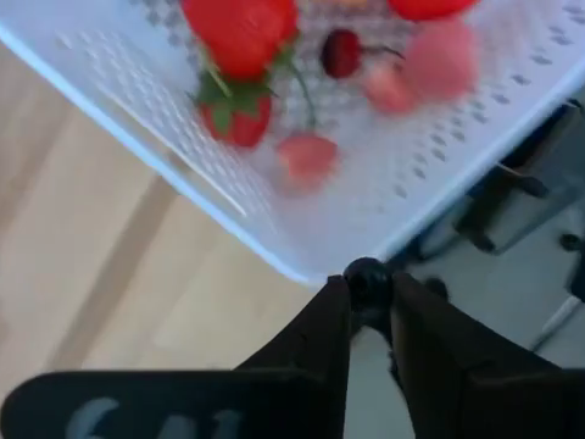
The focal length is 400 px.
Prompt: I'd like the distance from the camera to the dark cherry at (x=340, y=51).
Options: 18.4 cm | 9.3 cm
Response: 18.4 cm

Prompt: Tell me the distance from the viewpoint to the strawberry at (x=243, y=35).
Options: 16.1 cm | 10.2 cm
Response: 16.1 cm

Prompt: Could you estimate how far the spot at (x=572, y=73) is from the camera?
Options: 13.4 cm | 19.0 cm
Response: 13.4 cm

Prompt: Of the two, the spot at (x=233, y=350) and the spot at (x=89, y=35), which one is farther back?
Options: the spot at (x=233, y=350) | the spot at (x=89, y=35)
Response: the spot at (x=233, y=350)

